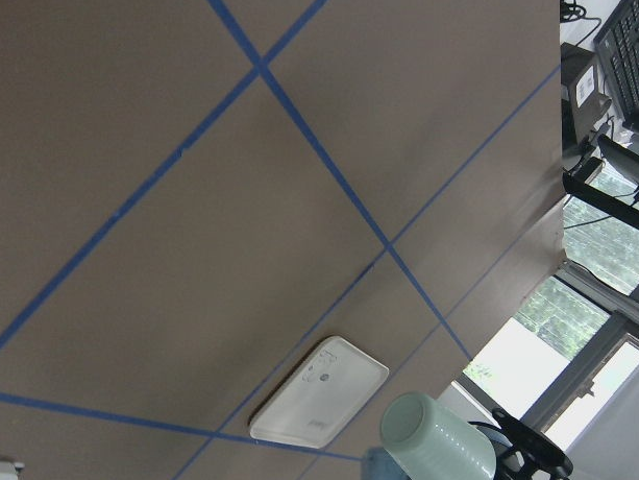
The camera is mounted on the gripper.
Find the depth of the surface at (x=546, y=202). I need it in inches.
38.7 in

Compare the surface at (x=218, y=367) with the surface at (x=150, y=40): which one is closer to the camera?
The surface at (x=150, y=40)

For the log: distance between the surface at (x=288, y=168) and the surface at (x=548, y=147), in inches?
22.5 in

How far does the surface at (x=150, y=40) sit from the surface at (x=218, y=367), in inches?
16.7 in

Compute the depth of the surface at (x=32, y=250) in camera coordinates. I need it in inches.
16.1 in

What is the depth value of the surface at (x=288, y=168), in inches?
20.9 in

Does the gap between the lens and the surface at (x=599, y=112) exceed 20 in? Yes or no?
Yes

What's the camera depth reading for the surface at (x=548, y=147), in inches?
34.4 in

